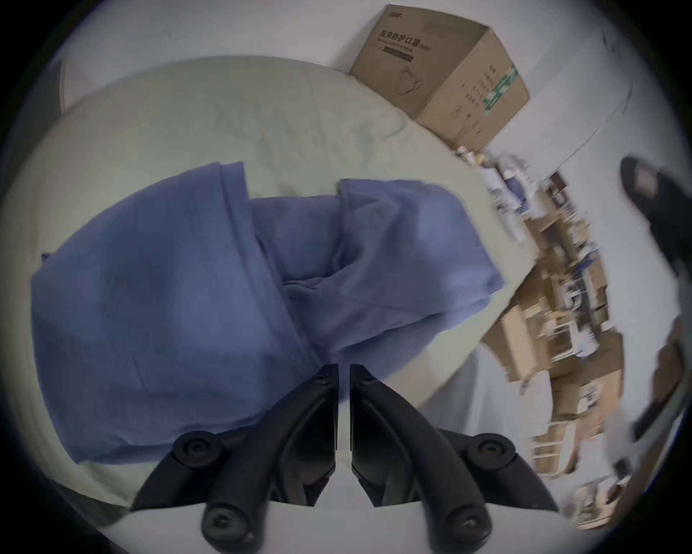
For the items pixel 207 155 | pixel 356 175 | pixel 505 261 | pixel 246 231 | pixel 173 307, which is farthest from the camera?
pixel 505 261

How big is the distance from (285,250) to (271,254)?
1.0cm

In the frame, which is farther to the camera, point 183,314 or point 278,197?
point 278,197

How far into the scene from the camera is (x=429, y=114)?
525 millimetres

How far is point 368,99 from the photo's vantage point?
1.487 feet

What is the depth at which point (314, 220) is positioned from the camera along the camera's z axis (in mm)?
147

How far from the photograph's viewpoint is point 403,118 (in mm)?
491

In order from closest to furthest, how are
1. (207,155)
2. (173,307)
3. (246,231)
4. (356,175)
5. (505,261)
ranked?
1. (173,307)
2. (246,231)
3. (207,155)
4. (356,175)
5. (505,261)

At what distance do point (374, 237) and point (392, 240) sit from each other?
0.053 ft

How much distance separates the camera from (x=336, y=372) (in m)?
0.095

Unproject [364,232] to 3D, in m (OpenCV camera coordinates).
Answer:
(0.014, -0.036, 0.158)

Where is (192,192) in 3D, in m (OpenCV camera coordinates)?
(-0.086, -0.048, 0.087)

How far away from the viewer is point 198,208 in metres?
0.088

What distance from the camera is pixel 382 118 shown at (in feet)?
1.254

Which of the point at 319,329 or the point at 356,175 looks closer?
the point at 319,329

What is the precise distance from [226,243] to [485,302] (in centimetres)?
25.4

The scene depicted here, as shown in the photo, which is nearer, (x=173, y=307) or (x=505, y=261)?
(x=173, y=307)

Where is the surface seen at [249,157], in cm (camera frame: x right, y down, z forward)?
(-9.4, -11.7, 16.2)

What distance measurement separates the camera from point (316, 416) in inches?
2.69

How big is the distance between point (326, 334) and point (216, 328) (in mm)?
64

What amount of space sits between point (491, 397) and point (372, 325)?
175mm

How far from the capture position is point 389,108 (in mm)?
488

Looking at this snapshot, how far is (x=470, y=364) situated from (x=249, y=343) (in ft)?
0.684
